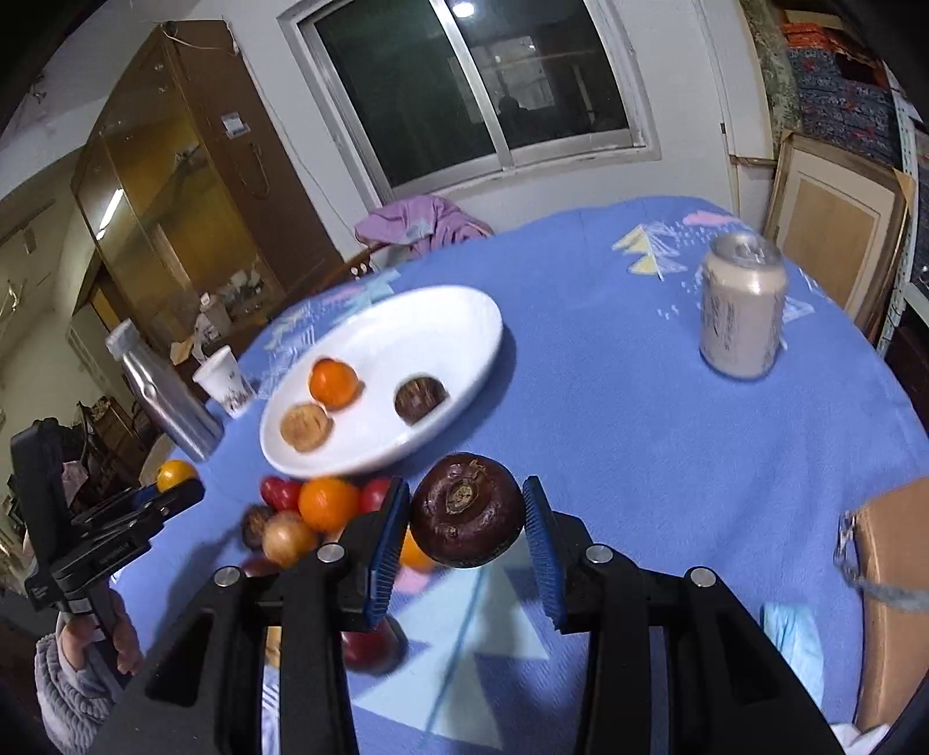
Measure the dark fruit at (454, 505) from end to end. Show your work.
Real span ≈ 3.9 cm
Edges: (417, 487), (517, 537)
Span in the image = √((517 − 417)² + (537 − 487)²) = 112 px
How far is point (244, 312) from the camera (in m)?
1.222
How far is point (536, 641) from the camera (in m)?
0.143
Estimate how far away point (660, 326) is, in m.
0.272
